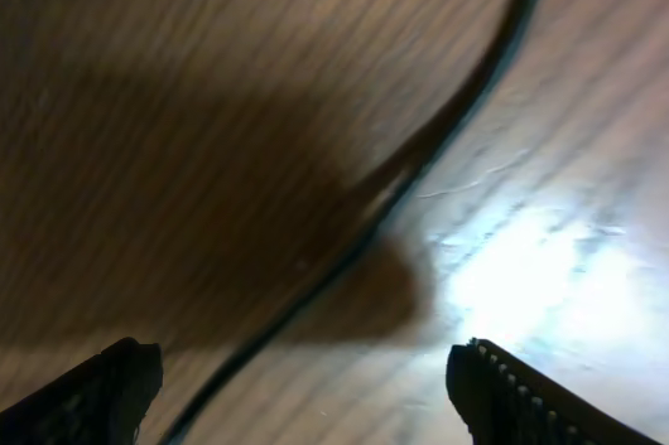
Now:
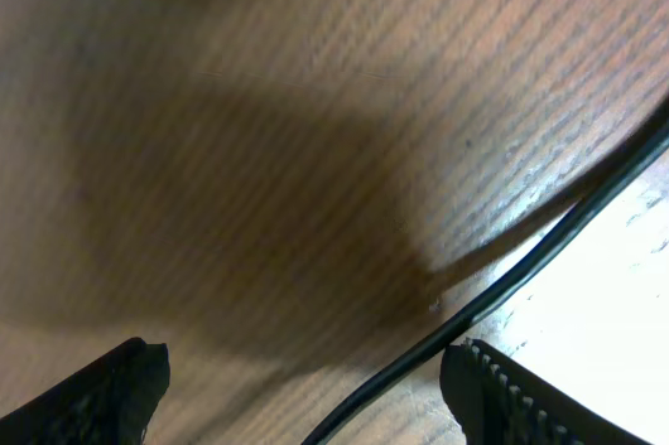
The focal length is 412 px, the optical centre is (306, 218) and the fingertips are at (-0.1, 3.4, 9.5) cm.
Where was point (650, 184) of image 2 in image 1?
[475, 135]
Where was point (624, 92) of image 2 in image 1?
[446, 53]
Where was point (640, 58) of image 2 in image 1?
[455, 23]
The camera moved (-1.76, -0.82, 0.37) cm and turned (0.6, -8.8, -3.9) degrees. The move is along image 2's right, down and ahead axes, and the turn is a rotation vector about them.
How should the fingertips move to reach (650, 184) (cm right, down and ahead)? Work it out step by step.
Match in image 1: (475, 135)
Lens distortion: small
Without the rotation = (475, 135) rotated by (-0.6, 8.8, 3.9) degrees = (560, 148)
Disparity in x = 560 - 650 = -90 px
Pixels from centre = 560 - 306 = 254 px
Depth = (focal length * move right - pixels from centre * move ahead) / disparity = (412 * (-1.76) - 254 * 0.37) / (-90) = (-725.12 - 93.98) / (-90) = -819.1 / (-90) = 9.1 cm
Right of the camera = (x - centre x) * depth / focal length = (650 - 306) * 9.1 / 412 = 7.6 cm
Down from the camera = (y - centre y) * depth / focal length = (184 - 218) * 9.1 / 412 = -0.8 cm
Offset = (right, down, depth) - fingertips = (7.6, -0.8, 9.1) - (-0.1, 3.4, 9.5) = (7.7, -4.2, -0.4) cm
Is that point where the fingertips would close? no
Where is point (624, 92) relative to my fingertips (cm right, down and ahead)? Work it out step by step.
Match in image 1: (446, 53)
Lens distortion: small
Without the rotation = (446, 53) rotated by (-0.6, 8.8, 3.9) degrees = (532, 59)
Disparity in x = 532 - 624 = -92 px
Pixels from centre = 532 - 306 = 226 px
Depth = (focal length * move right - pixels from centre * move ahead) / disparity = (412 * (-1.76) - 226 * 0.37) / (-92) = (-725.12 - 83.62) / (-92) = -808.74 / (-92) = 8.8 cm
Right of the camera = (x - centre x) * depth / focal length = (624 - 306) * 8.8 / 412 = 6.8 cm
Down from the camera = (y - centre y) * depth / focal length = (92 - 218) * 8.8 / 412 = -2.7 cm
Offset = (right, down, depth) - fingertips = (6.8, -2.7, 8.8) - (-0.1, 3.4, 9.5) = (6.9, -6.1, -0.7) cm
Is that point where the fingertips would close? no
